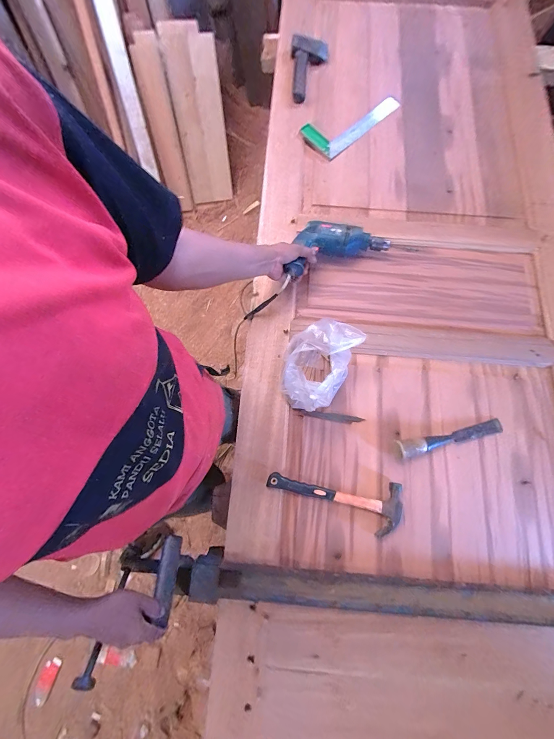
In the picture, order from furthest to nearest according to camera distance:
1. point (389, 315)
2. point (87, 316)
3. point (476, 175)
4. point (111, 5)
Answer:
point (111, 5), point (476, 175), point (389, 315), point (87, 316)

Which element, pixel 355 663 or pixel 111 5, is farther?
pixel 111 5

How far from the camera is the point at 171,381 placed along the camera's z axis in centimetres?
33.5

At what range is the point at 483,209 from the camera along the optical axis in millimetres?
856

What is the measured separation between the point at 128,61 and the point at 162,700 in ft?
9.421

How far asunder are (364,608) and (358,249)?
2.539 feet

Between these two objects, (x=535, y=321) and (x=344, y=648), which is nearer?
(x=344, y=648)

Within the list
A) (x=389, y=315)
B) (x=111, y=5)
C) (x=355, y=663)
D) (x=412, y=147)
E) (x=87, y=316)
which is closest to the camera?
(x=87, y=316)

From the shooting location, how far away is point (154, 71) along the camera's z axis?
147.1 cm

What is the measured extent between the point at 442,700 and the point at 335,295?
2.698 feet

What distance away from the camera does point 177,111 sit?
5.187 ft

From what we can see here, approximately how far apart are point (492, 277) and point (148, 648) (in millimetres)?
1963

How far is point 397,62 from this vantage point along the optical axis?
105.5 cm

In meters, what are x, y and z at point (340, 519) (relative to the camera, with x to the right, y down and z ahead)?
(0.129, 0.305, 0.612)

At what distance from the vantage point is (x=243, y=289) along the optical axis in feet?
5.714

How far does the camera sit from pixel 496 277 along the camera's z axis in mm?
784

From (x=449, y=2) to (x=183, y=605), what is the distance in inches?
107.07

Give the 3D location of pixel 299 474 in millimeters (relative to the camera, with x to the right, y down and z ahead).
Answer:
(48, 219, 631)

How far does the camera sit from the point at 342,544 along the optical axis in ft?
1.968

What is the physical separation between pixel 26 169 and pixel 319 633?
2.496 ft

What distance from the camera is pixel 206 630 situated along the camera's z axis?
1.299m

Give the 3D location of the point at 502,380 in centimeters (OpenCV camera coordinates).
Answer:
(52.9, 2.6, 70.7)
